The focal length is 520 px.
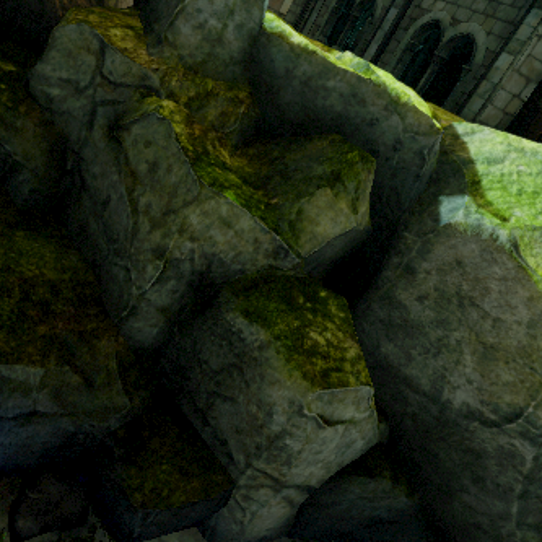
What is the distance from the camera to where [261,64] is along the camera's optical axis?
5316 millimetres

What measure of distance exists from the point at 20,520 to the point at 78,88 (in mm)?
3949

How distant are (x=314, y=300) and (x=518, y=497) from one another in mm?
2427

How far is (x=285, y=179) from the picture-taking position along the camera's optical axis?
5.14 metres

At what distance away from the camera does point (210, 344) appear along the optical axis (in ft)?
15.5

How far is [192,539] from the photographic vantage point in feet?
16.5

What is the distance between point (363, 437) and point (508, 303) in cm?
181

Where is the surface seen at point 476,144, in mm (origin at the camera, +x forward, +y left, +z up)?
(6466, -2462, 1579)

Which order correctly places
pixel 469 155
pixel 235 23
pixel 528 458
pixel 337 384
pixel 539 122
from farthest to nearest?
pixel 539 122
pixel 469 155
pixel 235 23
pixel 528 458
pixel 337 384

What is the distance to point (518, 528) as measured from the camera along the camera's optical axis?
5.02 m

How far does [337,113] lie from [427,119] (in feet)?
2.87

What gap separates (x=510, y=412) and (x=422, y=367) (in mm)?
784

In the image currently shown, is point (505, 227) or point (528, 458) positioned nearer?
point (528, 458)

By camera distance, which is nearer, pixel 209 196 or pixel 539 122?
pixel 209 196

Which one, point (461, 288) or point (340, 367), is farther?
point (461, 288)

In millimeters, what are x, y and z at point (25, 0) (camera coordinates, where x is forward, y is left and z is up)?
(5560, 2856, 3139)

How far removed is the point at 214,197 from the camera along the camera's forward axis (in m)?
4.43

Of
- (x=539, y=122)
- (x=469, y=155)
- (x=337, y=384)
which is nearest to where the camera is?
(x=337, y=384)

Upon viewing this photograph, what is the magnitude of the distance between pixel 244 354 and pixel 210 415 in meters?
0.74

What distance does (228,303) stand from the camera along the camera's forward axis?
4.56 metres

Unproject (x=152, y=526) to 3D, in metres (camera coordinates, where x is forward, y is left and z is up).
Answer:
(4.37, 0.99, -2.06)

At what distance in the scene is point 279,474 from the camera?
4.59 m

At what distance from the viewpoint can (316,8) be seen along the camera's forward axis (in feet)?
52.1
